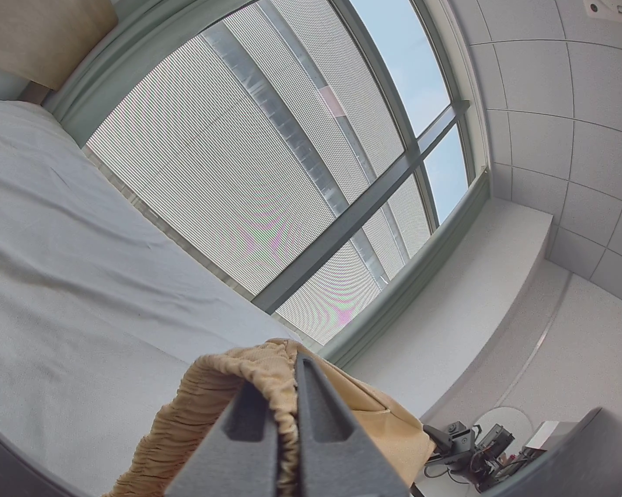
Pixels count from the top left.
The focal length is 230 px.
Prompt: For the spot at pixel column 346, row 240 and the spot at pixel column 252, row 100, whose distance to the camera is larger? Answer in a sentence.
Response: The spot at pixel column 346, row 240 is the farther one.

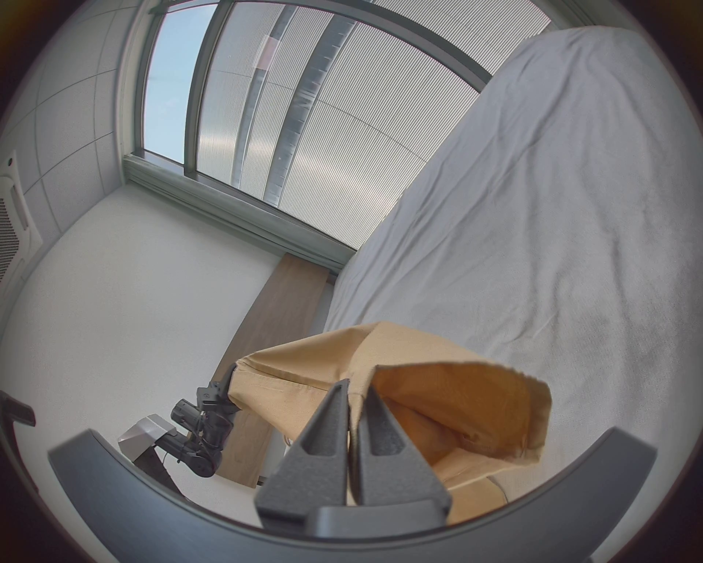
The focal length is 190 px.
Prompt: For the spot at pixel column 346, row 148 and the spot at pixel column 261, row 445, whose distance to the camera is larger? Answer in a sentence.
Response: The spot at pixel column 346, row 148 is the farther one.

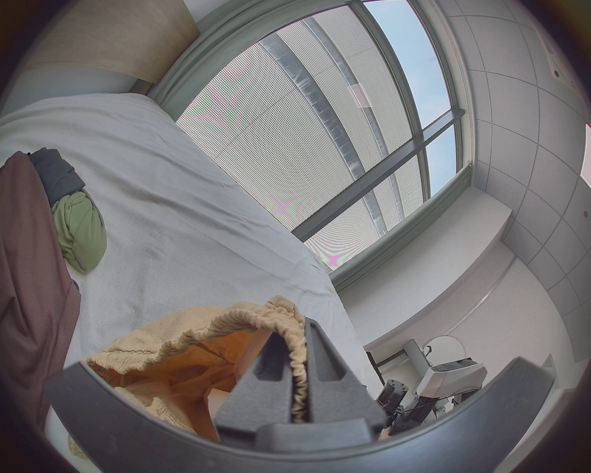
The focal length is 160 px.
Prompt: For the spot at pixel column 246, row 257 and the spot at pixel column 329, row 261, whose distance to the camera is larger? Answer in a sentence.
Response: The spot at pixel column 329, row 261 is the farther one.

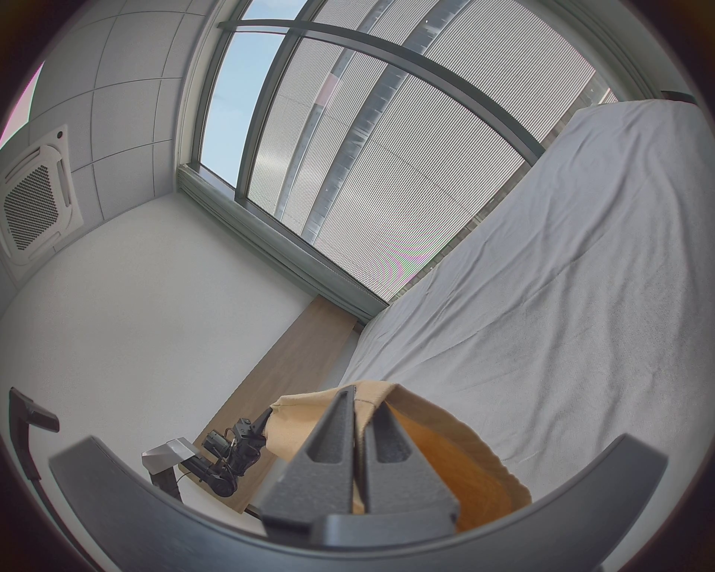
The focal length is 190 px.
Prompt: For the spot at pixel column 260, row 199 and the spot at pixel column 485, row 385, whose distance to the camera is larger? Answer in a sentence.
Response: The spot at pixel column 260, row 199 is the farther one.

